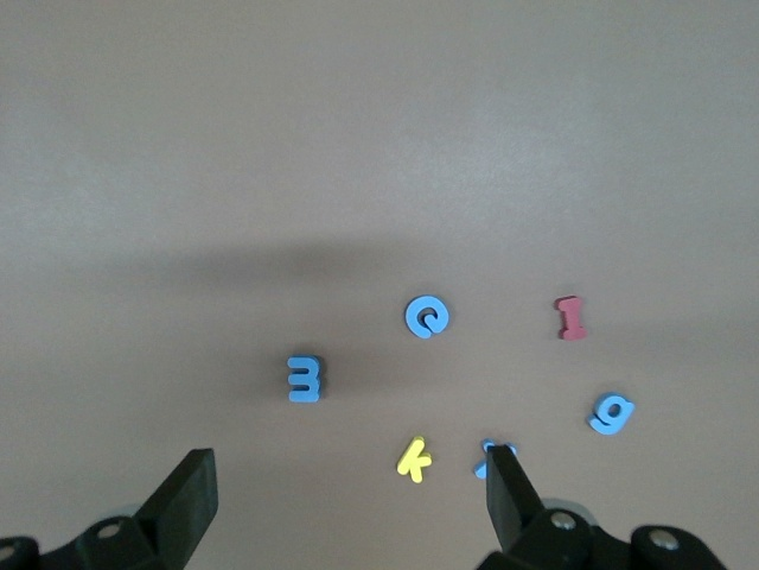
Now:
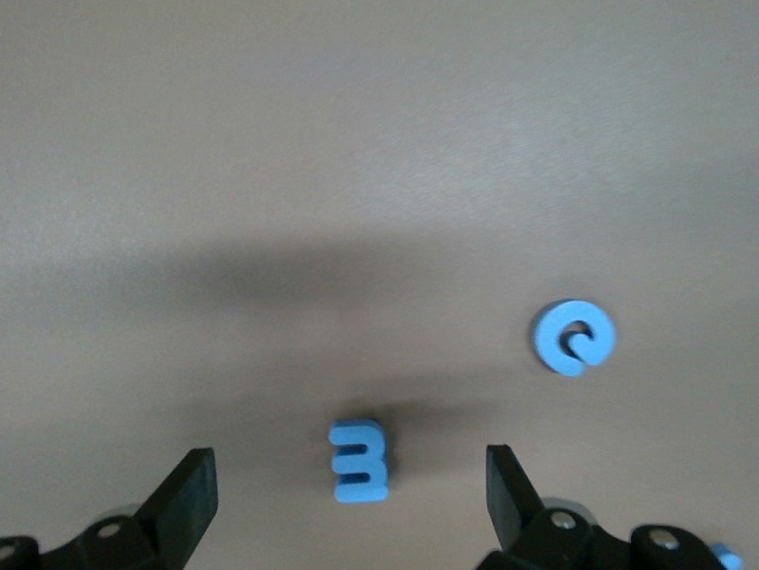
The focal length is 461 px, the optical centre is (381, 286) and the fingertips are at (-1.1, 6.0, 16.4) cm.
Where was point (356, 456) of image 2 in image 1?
[302, 375]
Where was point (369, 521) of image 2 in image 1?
[309, 414]
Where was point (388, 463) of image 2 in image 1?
[320, 380]
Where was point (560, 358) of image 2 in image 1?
[418, 327]
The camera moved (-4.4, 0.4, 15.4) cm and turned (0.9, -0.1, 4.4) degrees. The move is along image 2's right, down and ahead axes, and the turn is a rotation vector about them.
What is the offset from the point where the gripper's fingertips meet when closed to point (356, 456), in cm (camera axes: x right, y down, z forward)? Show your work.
Match in image 1: (302, 375)
Lens distortion: small
Corrected for the turn = (302, 375) rotated by (-0.9, 0.1, -4.4) degrees = (310, 388)
Parallax in y = 388 - 456 = -68 px
Pixels from centre = 388 - 286 = 102 px
Depth = (focal length · move down - pixels from centre · move ahead) / parallax = (461 · 0.4 - 102 · 15.4) / (-68) = (184.4 - 1570.8) / (-68) = -1386.4 / (-68) = 20.4 cm
Right of the camera = (x - centre x) · depth / focal length = (356 - 381) · 20.4 / 461 = -1.1 cm
Down from the camera = (y - centre y) · depth / focal length = (456 - 286) · 20.4 / 461 = 7.5 cm
From the fingertips = (right, down, depth) - fingertips = (-1.1, 7.5, 20.4) - (-1.1, 6.0, 16.4) = (0.0, 1.5, 4.0) cm
Between the fingers? no
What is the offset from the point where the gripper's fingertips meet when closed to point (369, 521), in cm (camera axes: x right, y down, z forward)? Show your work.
Match in image 1: (309, 414)
Lens distortion: small
Corrected for the turn = (309, 414) rotated by (-0.9, 0.1, -4.4) degrees = (320, 427)
Parallax in y = 427 - 521 = -94 px
Pixels from centre = 427 - 286 = 141 px
Depth = (focal length · move down - pixels from centre · move ahead) / parallax = (461 · 0.4 - 141 · 15.4) / (-94) = (184.4 - 2171.4) / (-94) = -1987 / (-94) = 21.1 cm
Right of the camera = (x - centre x) · depth / focal length = (369 - 381) · 21.1 / 461 = -0.5 cm
Down from the camera = (y - centre y) · depth / focal length = (521 - 286) · 21.1 / 461 = 10.8 cm
From the fingertips = (right, down, depth) - fingertips = (-0.5, 10.8, 21.1) - (-1.1, 6.0, 16.4) = (0.6, 4.8, 4.7) cm
Between the fingers? no
